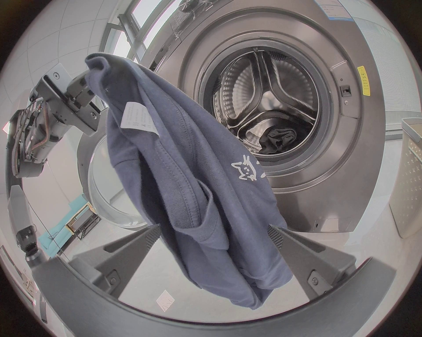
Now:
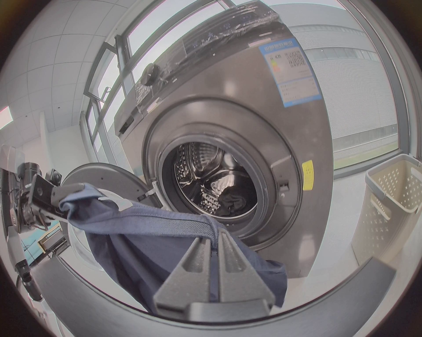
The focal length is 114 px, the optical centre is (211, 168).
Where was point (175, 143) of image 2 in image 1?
[223, 55]
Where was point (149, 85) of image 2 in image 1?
[189, 10]
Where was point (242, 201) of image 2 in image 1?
[293, 133]
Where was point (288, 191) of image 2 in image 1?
[350, 97]
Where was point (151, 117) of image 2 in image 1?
[191, 38]
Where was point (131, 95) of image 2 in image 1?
[164, 28]
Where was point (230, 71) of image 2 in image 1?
out of view
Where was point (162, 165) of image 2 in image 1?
[204, 89]
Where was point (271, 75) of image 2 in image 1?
out of view
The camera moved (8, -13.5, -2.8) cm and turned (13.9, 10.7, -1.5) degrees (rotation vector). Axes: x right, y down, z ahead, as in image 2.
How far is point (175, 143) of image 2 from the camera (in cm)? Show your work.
Same point in image 1: (223, 55)
Lens distortion: too large to triangulate
Depth ≈ 26.7 cm
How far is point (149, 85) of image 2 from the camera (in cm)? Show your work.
Same point in image 1: (189, 10)
Lens distortion: too large to triangulate
Depth ≈ 21.9 cm
